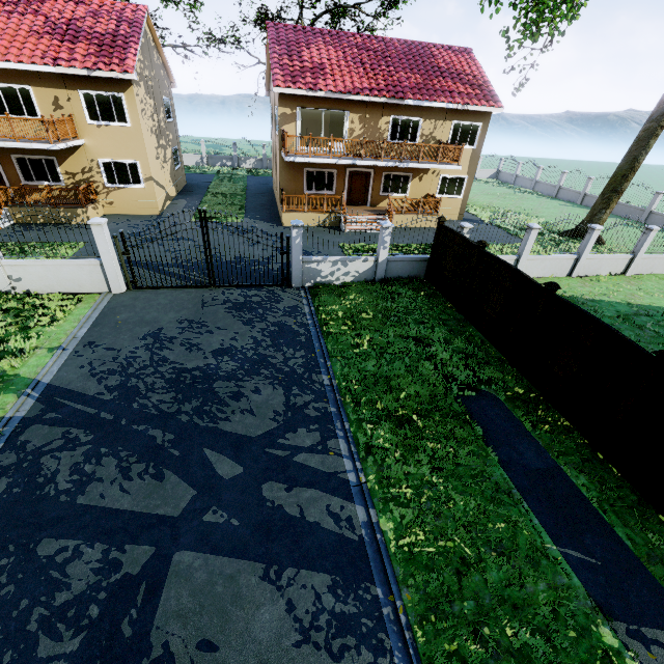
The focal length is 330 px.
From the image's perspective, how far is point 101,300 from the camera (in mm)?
11234

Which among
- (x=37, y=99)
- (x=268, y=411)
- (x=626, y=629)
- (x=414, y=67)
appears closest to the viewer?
(x=626, y=629)

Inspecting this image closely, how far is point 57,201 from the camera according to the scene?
58.9ft

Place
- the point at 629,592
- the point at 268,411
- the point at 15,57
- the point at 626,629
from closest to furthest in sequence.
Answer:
the point at 626,629 < the point at 629,592 < the point at 268,411 < the point at 15,57

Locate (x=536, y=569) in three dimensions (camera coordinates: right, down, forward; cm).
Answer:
(322, 372, 521)

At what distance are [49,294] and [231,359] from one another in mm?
7355

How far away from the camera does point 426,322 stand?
36.6ft

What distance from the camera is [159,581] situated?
4.82m

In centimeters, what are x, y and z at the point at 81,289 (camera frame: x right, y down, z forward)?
(-873, -146, 1157)

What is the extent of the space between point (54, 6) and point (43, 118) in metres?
7.94

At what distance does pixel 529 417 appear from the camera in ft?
25.8

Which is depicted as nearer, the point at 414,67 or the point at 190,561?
the point at 190,561

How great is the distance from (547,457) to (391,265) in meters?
8.68

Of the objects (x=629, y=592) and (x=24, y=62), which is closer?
(x=629, y=592)

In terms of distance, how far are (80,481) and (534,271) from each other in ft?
57.0

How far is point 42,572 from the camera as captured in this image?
4.82 metres

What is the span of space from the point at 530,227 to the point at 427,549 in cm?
1331

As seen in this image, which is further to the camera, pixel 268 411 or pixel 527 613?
pixel 268 411

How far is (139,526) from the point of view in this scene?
17.8 feet

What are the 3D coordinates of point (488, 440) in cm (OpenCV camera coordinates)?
(342, 237, 727)

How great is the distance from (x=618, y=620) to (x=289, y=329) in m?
8.98

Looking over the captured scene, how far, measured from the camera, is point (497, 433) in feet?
24.5

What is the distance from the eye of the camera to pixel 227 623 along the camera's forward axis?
177 inches
